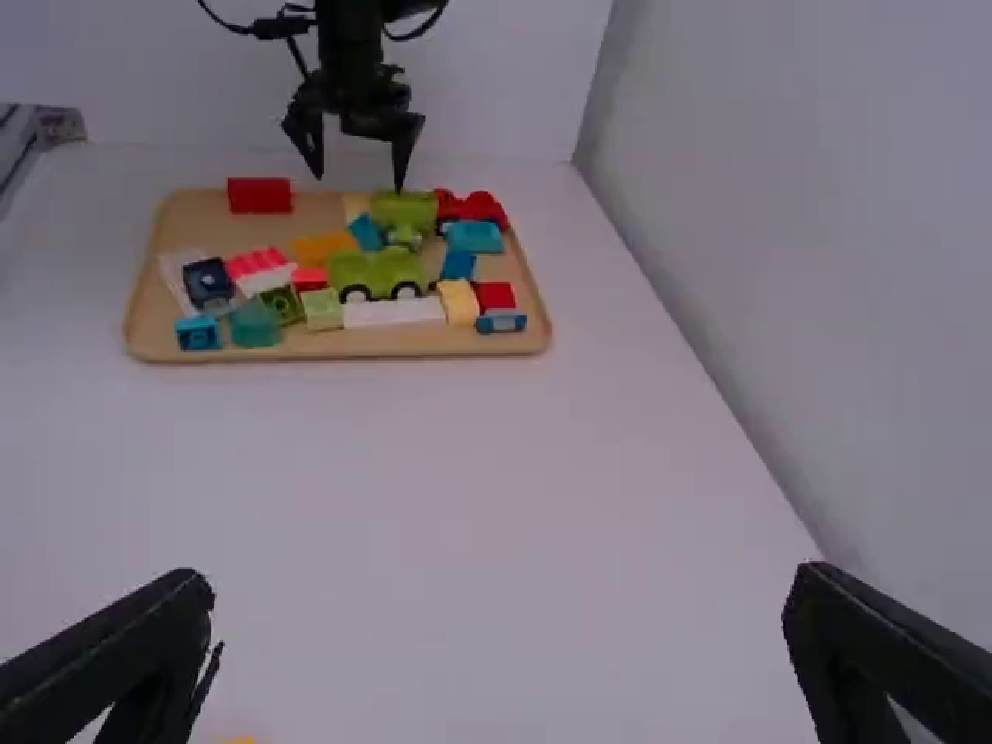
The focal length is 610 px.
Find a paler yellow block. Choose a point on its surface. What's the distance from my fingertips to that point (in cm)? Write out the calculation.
Where the fingertips would meet: pixel (502, 602), depth: about 9.5 cm
Paler yellow block: pixel (459, 301), depth: about 58.5 cm
Ahead = object depth - fingertip depth = 58.5 - 9.5 = 49.0 cm
Right of the fingertips: about -3.8 cm
Down from the fingertips: about -10.9 cm
Total distance = sqrt(ahead^2 + right^2 + down^2) = sqrt(49.0^2 + (-3.8)^2 + (-10.9)^2) = 50.3 cm
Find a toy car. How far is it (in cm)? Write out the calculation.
Pixel: (388, 275)
Edges: (332, 282), (422, 269)
Size in the image = sqrt((422 - 332)^2 + (282 - 269)^2) = 91 px
Real size: about 8.7 cm
Distance = focal length * real size / size in the image = 610 * 8.7 / 91 = 58.3 cm
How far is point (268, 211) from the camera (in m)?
0.666
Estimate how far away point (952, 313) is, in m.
0.397
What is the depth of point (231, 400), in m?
0.480
